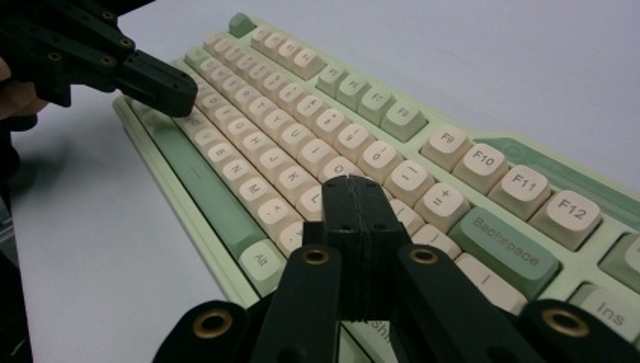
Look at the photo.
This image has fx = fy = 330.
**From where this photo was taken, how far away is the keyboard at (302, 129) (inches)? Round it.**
7 in

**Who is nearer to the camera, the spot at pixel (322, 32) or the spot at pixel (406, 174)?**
the spot at pixel (406, 174)

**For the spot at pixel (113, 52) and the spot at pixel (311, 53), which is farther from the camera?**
the spot at pixel (311, 53)

